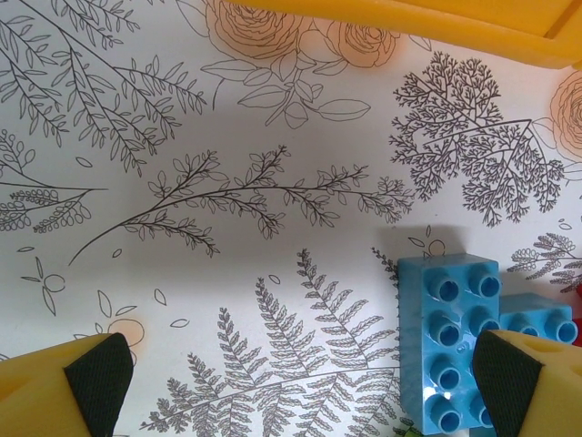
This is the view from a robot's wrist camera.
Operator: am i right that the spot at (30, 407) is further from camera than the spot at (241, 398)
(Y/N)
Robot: N.
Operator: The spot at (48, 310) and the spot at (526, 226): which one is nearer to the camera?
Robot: The spot at (48, 310).
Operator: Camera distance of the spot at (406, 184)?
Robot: Roughly 14 cm.
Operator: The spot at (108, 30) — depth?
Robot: Roughly 12 cm.
